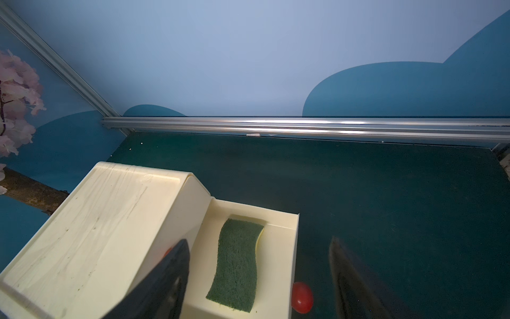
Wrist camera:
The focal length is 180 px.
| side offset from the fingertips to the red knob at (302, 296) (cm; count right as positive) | +6.1 |
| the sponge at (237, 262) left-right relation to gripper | left |
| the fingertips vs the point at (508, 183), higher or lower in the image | lower |
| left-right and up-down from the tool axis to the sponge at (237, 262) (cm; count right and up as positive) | (-2.9, -18.4) |
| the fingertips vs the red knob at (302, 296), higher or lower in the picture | higher |
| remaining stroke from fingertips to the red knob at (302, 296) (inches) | 2.6 |
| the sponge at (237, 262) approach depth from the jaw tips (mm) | 115 |
